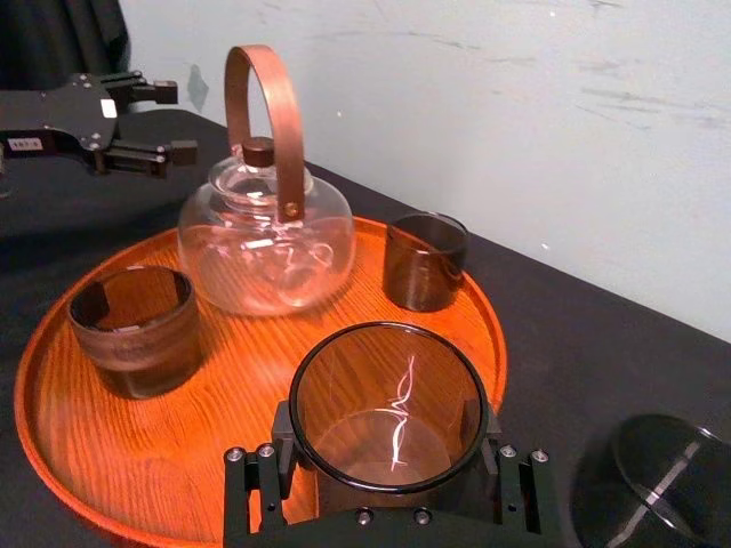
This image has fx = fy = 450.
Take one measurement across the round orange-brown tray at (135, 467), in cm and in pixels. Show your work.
Real size ≈ 25.6 cm
Edges: (33, 465), (383, 294)
Size in the image = √((383 - 33)² + (465 - 294)²) = 390 px
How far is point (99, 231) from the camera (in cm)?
46.1
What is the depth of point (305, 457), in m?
0.159
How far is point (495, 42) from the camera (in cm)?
40.3
